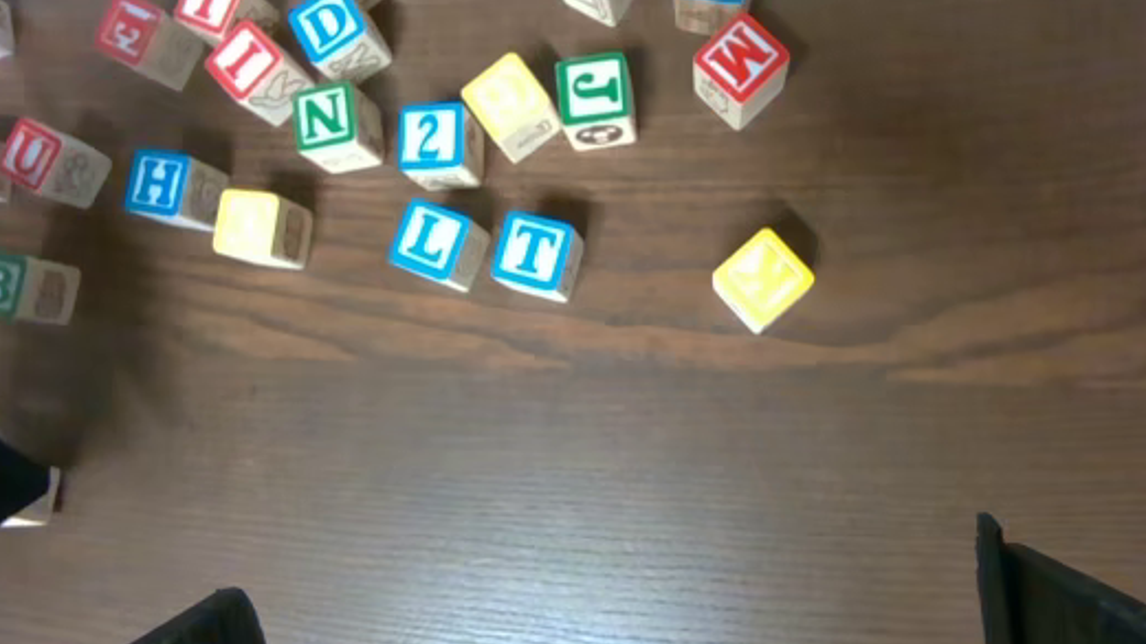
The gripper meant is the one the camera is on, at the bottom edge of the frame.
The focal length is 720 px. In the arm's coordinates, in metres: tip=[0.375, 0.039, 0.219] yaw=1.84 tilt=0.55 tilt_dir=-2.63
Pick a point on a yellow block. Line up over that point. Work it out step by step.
Yellow block: at (764, 280)
Where the gripper would land: (674, 500)
Gap right in the image ≈ 0.039 m
Gap up in the image ≈ 0.091 m
Image right, in the arm's axes = (cos(yaw), sin(yaw)) = (cos(1.84), sin(1.84)) = (-0.266, 0.964)
Image up, in the arm's axes = (-sin(yaw), cos(yaw)) = (-0.964, -0.266)
Move = gap right × image right + gap up × image up = 0.039 × (-0.266, 0.964) + 0.091 × (-0.964, -0.266) = (-0.098, 0.013) m
New position = tip + move = (0.375, 0.039) + (-0.098, 0.013) = (0.277, 0.052) m
Distance to move = √((-0.098)² + 0.013²) = 0.099 m
Lined up before moving (within 0.02 m)? 0.099 ≥ 0.02, so no
